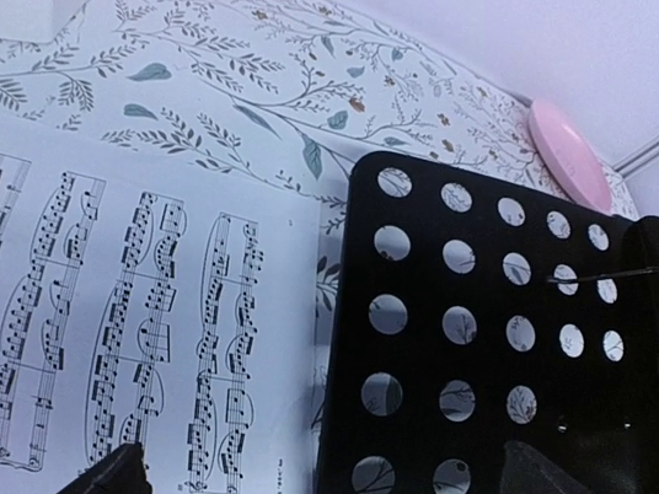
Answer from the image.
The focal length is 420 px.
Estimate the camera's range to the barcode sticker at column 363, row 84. I can't see the barcode sticker here.
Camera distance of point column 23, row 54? It's about 21.1 cm away.
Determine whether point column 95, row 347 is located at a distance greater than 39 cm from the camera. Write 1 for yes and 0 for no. 0
